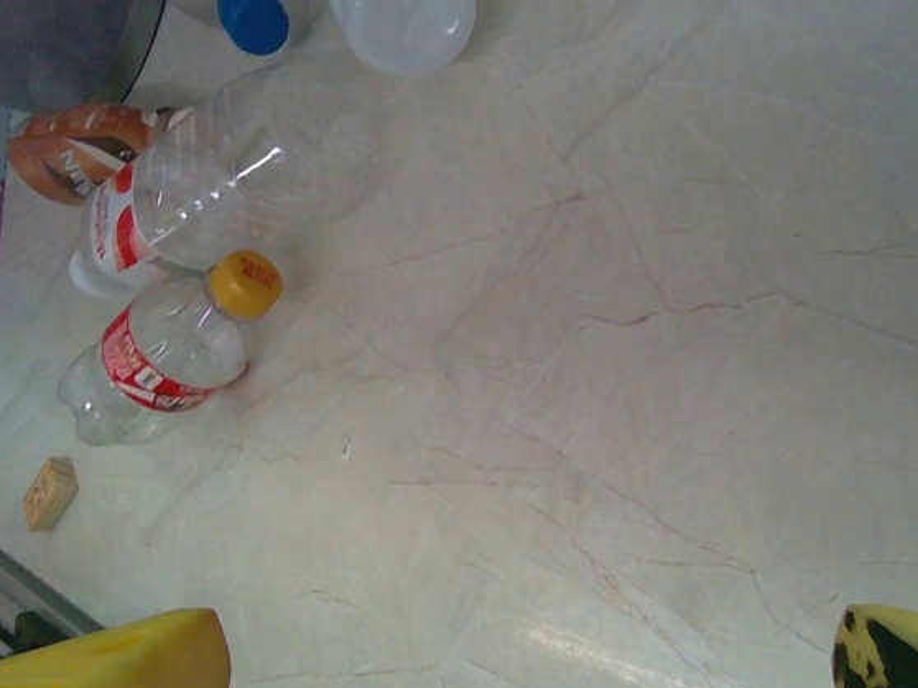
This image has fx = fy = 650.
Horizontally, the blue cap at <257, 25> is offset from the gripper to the left.
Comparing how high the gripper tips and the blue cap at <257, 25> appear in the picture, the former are lower.
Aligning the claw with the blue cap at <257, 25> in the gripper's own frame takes 5.2 in to the left and 3.8 in up.
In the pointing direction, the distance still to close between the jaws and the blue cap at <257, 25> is 11.6 in.
